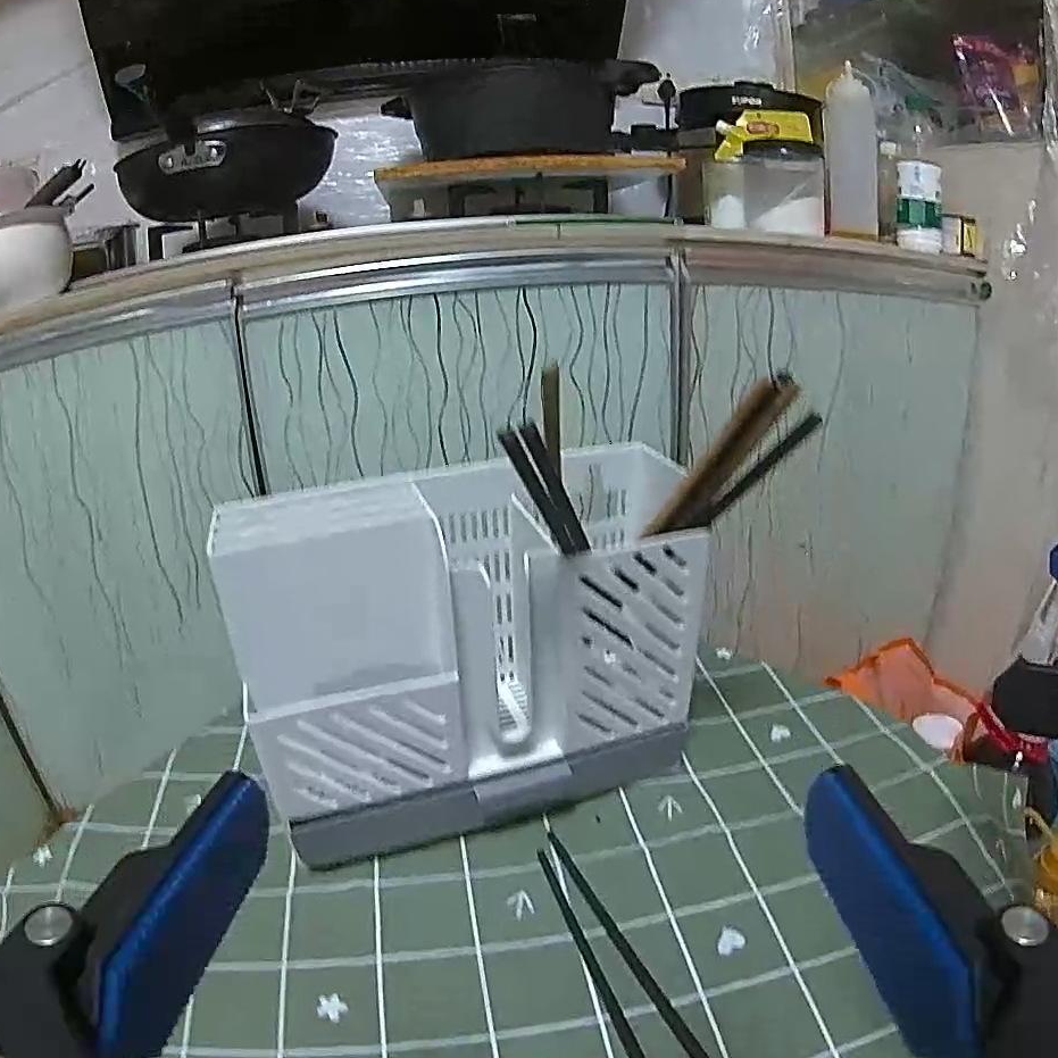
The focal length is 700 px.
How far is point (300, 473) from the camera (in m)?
0.693
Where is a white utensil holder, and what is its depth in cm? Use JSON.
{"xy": [440, 673], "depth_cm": 33.0}
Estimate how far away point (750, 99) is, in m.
0.817
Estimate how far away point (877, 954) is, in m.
0.079
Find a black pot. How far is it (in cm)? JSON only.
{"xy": [490, 108], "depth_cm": 74.1}
